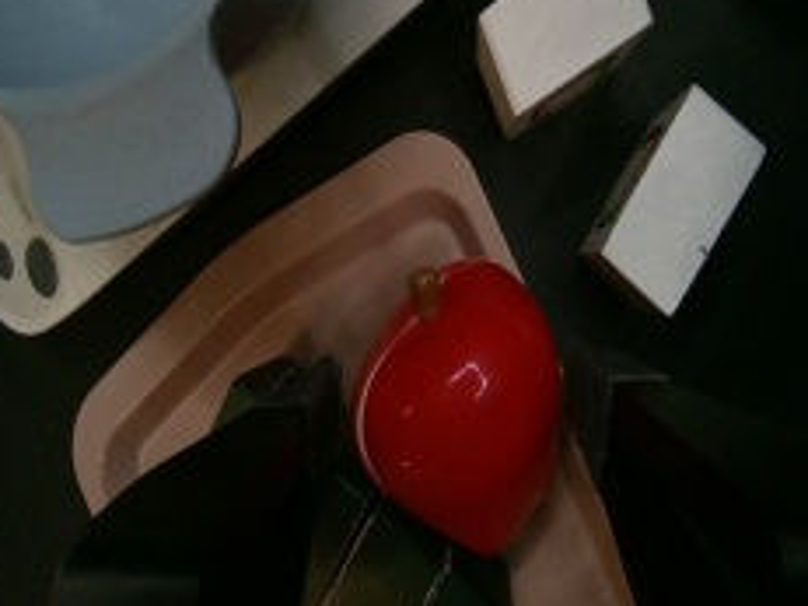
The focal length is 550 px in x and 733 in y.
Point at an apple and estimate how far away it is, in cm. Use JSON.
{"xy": [459, 397], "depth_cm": 12.1}
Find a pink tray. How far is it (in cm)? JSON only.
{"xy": [225, 355], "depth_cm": 17.8}
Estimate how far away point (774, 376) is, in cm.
15.7
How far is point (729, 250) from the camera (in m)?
0.157
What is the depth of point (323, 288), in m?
0.173
